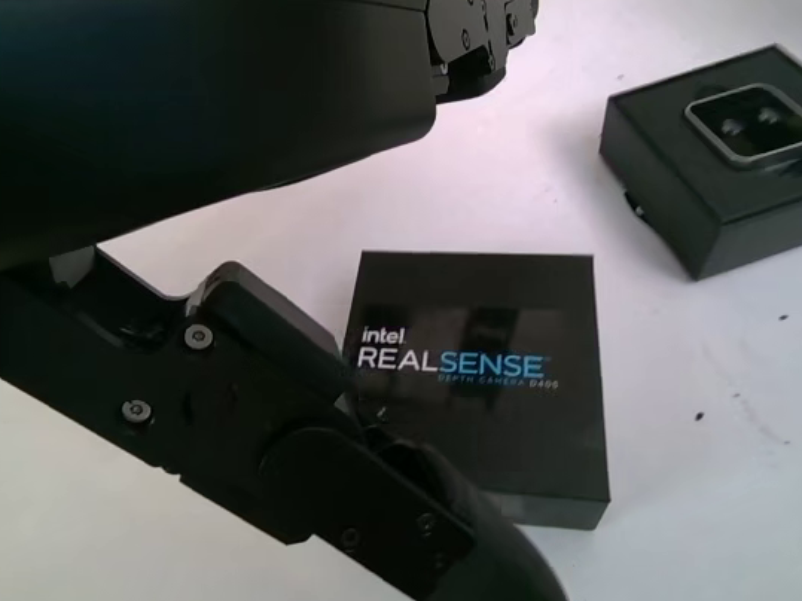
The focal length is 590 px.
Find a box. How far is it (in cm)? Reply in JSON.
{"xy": [725, 216], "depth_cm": 21.6}
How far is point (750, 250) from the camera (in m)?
0.235
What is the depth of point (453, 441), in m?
0.184
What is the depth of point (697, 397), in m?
0.218
